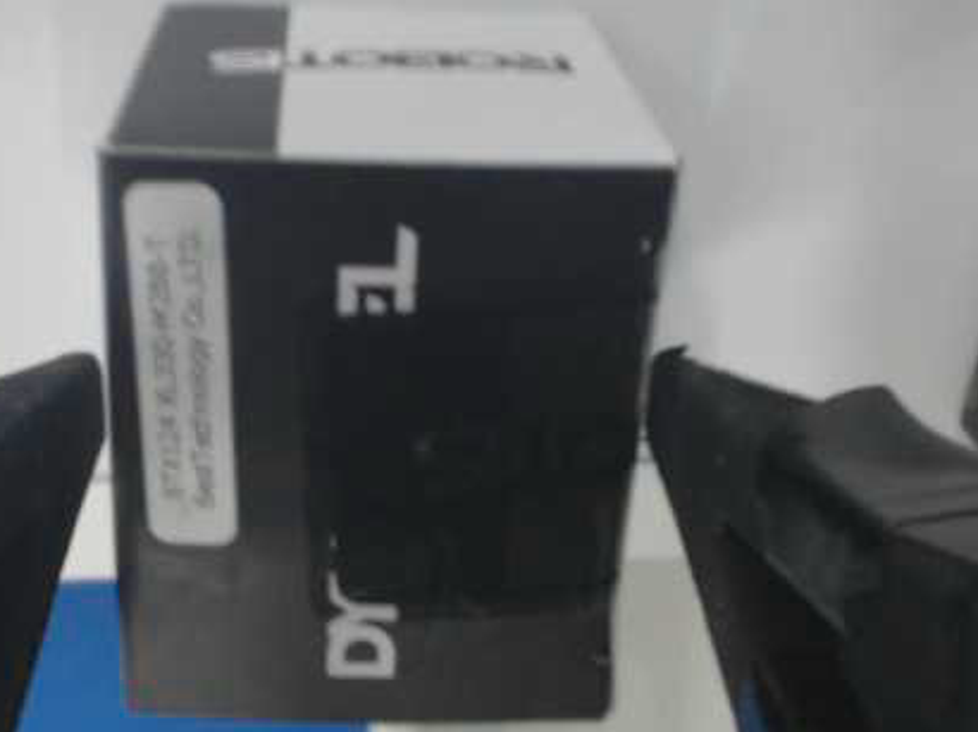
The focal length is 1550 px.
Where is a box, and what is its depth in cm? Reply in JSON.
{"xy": [387, 218], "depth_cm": 13.1}
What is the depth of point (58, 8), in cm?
17.2
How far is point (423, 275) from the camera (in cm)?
13.4
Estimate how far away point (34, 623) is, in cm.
13.6
